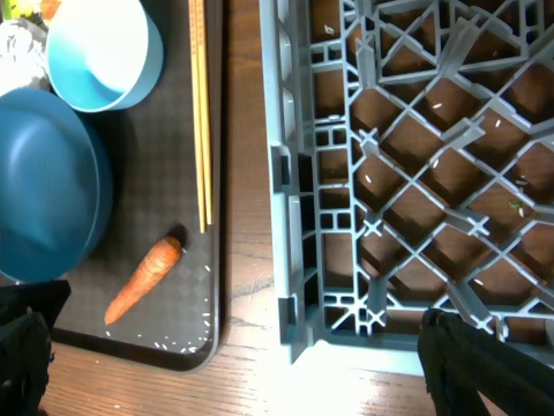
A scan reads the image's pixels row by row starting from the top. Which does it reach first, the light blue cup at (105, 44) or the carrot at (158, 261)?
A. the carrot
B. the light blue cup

B. the light blue cup

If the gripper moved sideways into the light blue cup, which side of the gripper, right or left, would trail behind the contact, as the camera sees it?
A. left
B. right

B. right

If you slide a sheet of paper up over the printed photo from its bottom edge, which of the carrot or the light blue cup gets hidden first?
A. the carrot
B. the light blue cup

A. the carrot

